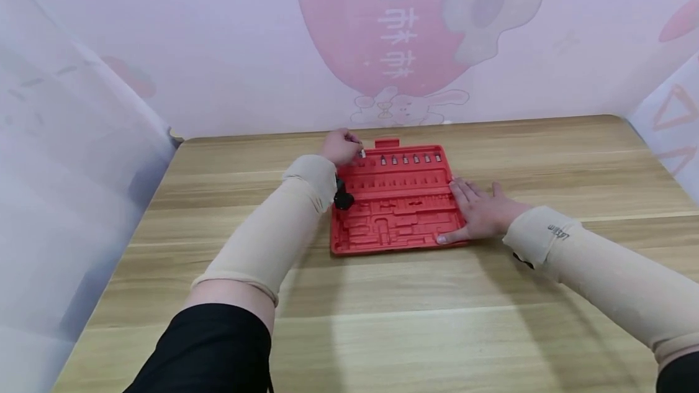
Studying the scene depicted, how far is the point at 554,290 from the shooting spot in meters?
0.425

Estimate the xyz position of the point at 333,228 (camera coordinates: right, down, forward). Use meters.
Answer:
(-0.026, 0.060, 0.517)

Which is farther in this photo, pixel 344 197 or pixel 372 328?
pixel 344 197

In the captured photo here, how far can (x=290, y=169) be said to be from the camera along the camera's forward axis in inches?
17.21

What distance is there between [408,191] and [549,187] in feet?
0.851

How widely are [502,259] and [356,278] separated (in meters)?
0.234

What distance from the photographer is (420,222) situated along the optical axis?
51.4cm

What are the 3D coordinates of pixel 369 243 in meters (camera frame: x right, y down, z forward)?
(0.034, 0.086, 0.492)

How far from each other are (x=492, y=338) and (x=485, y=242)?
15.9 centimetres

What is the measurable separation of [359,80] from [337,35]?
100 millimetres

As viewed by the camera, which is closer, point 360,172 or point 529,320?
point 529,320

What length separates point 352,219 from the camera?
52.3 cm

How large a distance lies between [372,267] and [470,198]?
20.8 cm

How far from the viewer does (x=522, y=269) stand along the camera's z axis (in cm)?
45.1

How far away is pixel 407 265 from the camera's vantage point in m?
0.477

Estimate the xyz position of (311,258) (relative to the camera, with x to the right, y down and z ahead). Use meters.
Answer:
(-0.061, 0.112, 0.504)

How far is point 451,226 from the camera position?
0.506 m

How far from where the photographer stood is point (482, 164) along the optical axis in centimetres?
56.8

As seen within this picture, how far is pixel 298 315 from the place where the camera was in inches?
17.82

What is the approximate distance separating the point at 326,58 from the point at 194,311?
443mm
